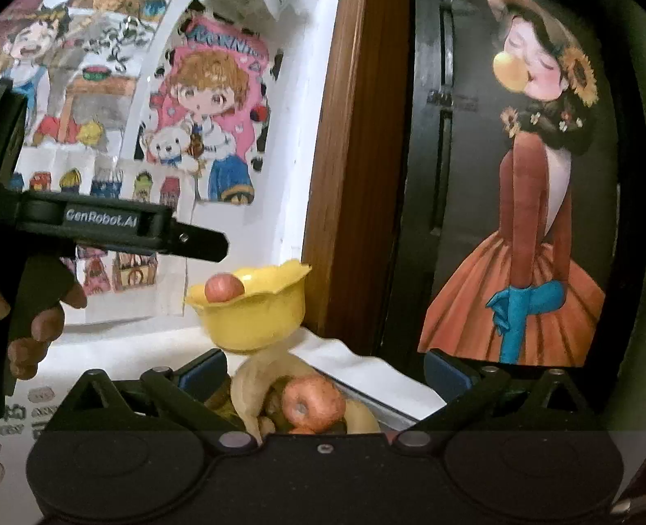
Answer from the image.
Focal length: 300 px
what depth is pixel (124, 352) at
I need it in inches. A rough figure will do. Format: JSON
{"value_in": 15}
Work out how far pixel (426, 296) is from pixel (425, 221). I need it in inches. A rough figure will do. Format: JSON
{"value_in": 7}
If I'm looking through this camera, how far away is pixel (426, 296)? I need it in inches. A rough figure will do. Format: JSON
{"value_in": 29}
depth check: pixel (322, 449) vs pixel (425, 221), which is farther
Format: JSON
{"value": "pixel (425, 221)"}
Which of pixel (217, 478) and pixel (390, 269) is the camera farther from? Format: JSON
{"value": "pixel (390, 269)"}
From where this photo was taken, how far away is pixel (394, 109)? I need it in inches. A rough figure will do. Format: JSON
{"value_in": 26}
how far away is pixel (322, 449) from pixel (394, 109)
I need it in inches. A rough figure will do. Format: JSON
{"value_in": 30}
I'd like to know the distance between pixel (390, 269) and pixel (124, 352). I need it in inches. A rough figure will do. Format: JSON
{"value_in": 24}
